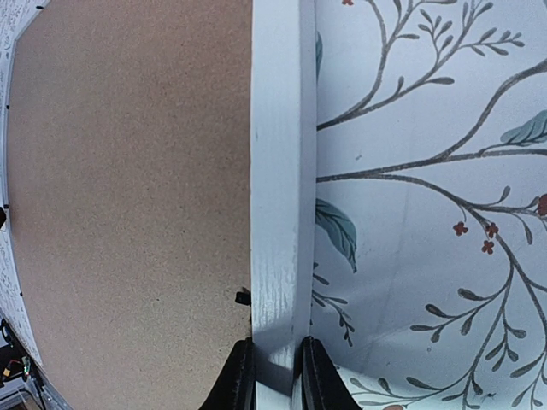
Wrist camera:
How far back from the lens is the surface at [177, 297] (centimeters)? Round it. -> roughly 11 centimeters
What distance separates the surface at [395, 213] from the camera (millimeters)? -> roughly 80 millimeters
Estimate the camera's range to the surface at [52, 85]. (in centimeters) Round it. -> roughly 15 centimeters
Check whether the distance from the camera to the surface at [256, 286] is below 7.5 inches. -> yes
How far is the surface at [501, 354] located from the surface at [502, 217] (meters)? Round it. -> roughly 0.05 meters
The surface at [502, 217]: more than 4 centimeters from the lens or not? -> yes
